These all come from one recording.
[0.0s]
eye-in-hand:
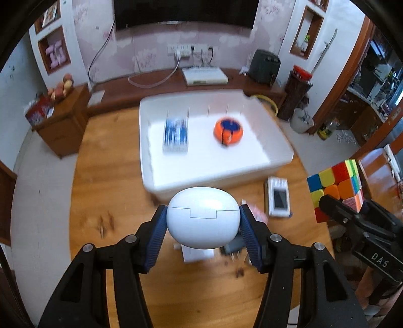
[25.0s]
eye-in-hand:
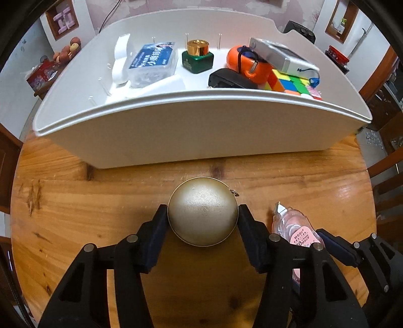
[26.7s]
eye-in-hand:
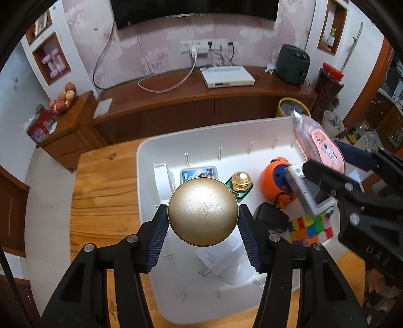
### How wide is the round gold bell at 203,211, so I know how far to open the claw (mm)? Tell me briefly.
The round gold bell at 203,211 is approximately 50 millimetres in width.

